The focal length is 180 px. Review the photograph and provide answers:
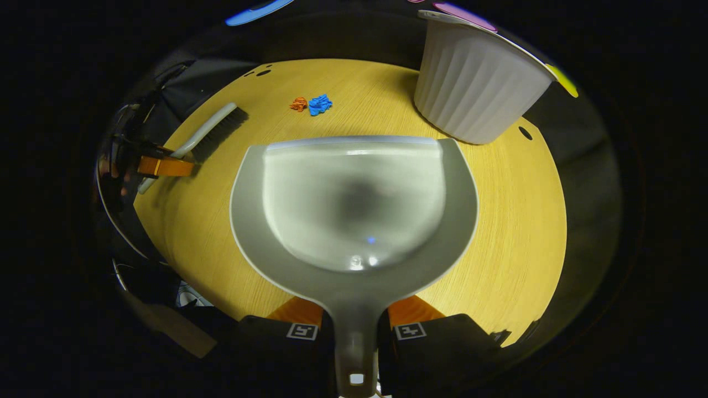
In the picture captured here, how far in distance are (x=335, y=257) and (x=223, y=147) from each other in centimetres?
29.2

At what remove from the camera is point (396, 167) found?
0.527 feet

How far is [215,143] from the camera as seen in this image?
0.784 ft

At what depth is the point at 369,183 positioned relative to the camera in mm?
162

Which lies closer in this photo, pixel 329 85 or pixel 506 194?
pixel 506 194

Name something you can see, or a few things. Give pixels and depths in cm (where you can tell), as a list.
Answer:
- dustpan (354,210): 15.9 cm
- table (508,220)
- bin (475,83)

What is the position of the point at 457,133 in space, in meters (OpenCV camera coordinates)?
(0.148, -0.115, 0.206)

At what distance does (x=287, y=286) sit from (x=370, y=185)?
0.389ft

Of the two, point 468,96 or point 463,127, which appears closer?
point 468,96

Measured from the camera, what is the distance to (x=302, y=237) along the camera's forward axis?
5.98 inches

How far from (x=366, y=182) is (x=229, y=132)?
0.292m

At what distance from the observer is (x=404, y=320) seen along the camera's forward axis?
0.076m

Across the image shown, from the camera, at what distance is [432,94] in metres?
0.179

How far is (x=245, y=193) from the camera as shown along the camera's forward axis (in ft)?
0.456

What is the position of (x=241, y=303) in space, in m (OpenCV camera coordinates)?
(-0.142, 0.142, 0.153)

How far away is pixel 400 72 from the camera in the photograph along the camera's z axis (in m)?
0.320

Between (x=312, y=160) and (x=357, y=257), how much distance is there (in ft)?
0.361
